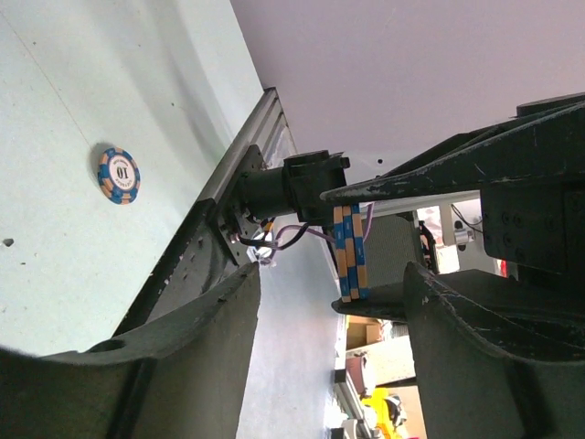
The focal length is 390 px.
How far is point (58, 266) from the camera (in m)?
0.243
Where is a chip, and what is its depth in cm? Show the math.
Pixel: (118, 169)
Edges: (119, 148), (119, 203)
Size in pixels = 203 - 148 = 55 px
Real size ≈ 4.4 cm
Depth = focal length * real size / size in pixels = 390 * 4.4 / 55 = 31.2 cm
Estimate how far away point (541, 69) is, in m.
0.701
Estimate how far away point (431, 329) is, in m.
0.100
